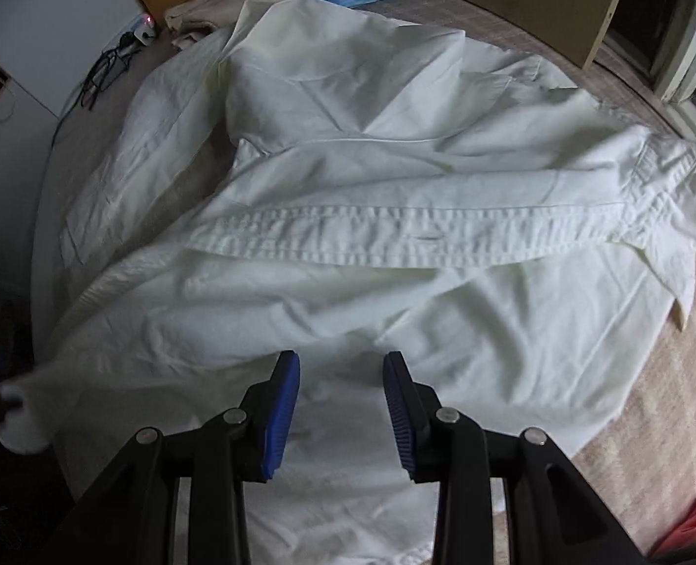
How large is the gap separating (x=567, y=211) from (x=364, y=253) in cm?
9.0

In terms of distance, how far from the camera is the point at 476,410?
109 mm

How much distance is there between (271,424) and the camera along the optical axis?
0.250 feet

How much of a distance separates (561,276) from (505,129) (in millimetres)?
80

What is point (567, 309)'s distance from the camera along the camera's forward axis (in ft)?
0.35

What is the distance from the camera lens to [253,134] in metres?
0.12

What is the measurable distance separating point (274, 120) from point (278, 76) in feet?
0.14

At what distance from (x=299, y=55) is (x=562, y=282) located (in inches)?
7.26

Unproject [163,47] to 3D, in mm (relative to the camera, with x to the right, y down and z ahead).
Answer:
(-270, -351, 283)

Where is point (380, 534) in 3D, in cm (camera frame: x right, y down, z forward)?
(1.5, 11.0, 9.8)

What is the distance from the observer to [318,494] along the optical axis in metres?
0.11

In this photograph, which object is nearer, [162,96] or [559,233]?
[559,233]

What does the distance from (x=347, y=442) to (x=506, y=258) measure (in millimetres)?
97

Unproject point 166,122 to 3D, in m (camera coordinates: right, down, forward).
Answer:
(-0.116, -0.103, 0.149)

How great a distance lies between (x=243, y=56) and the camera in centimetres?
12.9

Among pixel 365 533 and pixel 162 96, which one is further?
pixel 162 96

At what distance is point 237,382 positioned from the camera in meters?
0.13

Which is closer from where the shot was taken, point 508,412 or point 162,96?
point 508,412

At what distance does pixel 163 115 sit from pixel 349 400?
20.0 cm

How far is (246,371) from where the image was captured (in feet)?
0.42

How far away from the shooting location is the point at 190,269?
0.13 m
